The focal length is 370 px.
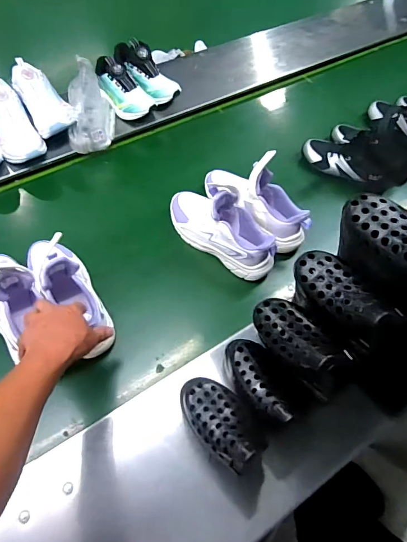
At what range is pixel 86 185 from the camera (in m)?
0.859

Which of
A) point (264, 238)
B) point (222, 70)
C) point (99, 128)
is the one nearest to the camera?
point (264, 238)

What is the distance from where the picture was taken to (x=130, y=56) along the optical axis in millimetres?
927

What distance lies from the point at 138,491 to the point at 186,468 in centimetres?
7.4

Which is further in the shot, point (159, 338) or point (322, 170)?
point (322, 170)

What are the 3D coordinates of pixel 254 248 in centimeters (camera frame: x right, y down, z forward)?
(9.3, -4.5, 69.8)

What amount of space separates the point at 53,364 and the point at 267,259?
0.446m

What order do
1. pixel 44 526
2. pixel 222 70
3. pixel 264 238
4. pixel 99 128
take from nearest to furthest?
pixel 44 526 → pixel 264 238 → pixel 99 128 → pixel 222 70

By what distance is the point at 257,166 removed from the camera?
71.5 cm

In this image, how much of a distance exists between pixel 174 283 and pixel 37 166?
438mm

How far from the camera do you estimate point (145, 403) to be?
0.612 m

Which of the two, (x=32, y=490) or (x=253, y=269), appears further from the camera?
(x=253, y=269)

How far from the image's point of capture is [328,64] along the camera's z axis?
1.137m

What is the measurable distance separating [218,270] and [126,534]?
45.5 cm

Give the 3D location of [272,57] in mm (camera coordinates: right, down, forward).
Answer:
(222, -691, 1127)

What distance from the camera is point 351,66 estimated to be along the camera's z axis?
3.670 ft

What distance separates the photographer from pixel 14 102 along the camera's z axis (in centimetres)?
76.9

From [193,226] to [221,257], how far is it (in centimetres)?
8.4

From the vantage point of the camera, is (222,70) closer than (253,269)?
No

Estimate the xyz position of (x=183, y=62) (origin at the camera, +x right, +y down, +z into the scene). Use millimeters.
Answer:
(-61, -662, 1084)

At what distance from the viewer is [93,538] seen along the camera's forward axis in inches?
21.15

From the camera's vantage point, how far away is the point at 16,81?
0.766m

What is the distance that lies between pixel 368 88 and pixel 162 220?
80.0cm
